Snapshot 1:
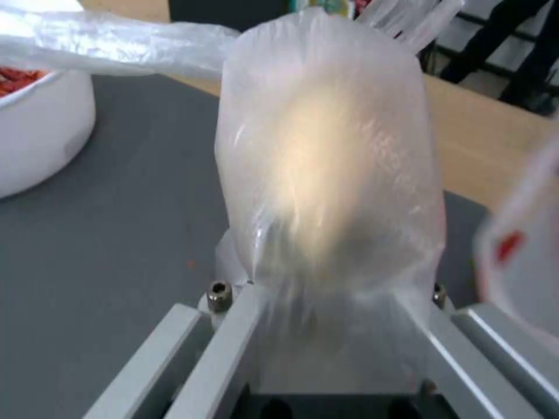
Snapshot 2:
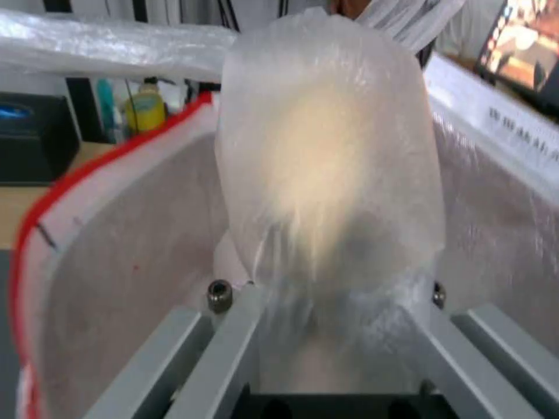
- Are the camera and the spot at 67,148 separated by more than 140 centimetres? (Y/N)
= N
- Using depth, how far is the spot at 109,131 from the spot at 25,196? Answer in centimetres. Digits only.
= 33
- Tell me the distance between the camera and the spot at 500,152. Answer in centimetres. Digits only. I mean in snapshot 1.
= 49
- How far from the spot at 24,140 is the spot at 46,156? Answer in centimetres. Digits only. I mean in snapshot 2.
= 4
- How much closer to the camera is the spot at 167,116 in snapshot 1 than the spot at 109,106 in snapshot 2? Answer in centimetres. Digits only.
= 47
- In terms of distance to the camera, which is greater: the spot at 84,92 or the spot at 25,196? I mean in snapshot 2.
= spot at 84,92
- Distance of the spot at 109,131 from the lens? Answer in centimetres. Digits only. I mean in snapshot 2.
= 85
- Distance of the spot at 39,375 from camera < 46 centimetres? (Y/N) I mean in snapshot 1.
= Y
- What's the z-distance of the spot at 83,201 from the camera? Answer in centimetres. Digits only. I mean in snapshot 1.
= 31
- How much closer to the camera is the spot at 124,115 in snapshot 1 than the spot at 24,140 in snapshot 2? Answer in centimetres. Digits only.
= 14
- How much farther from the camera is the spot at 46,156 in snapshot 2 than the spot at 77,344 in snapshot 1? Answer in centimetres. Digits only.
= 30
